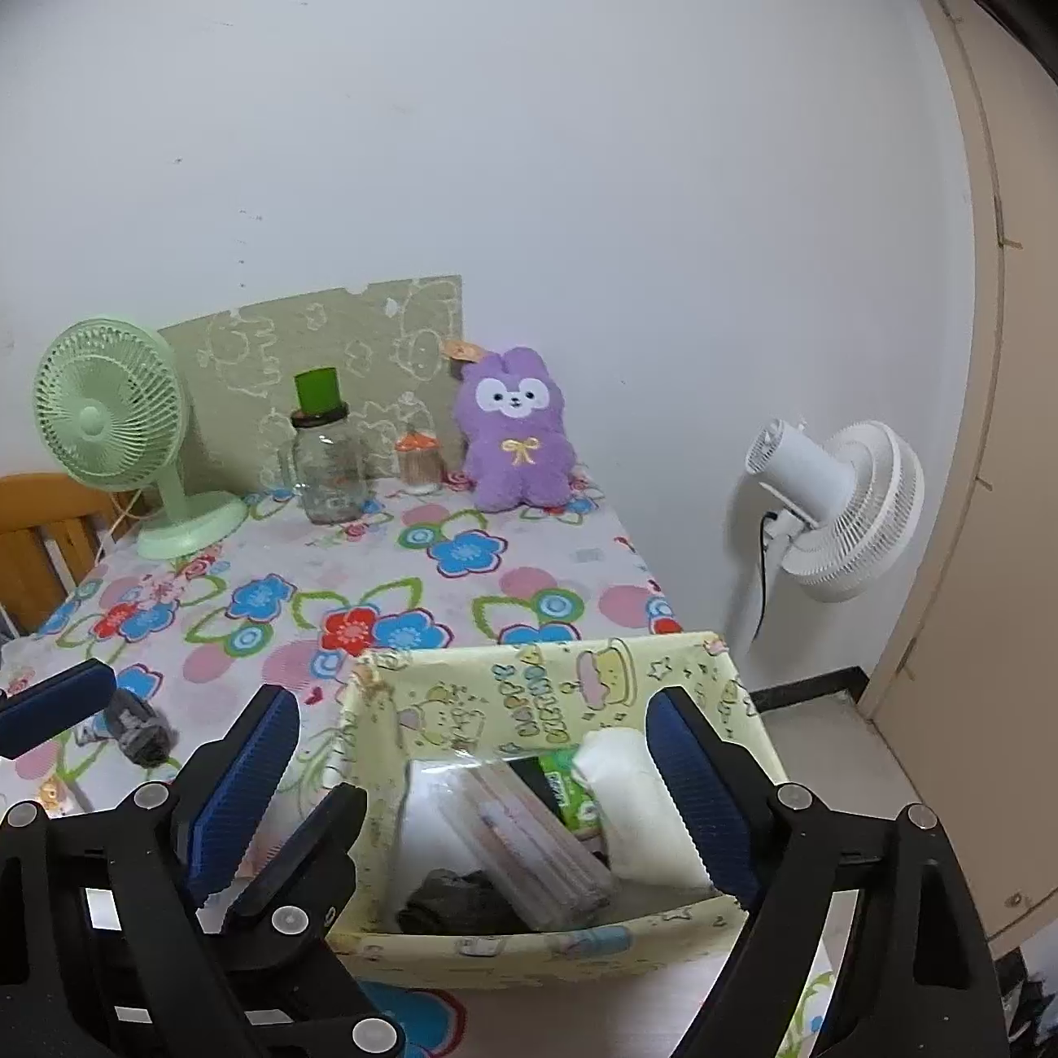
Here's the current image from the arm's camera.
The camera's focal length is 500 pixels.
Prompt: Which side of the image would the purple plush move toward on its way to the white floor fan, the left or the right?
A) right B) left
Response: A) right

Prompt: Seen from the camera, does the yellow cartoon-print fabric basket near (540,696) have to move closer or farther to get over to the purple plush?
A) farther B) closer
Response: A) farther

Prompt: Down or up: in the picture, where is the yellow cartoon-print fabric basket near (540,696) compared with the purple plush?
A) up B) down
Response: B) down

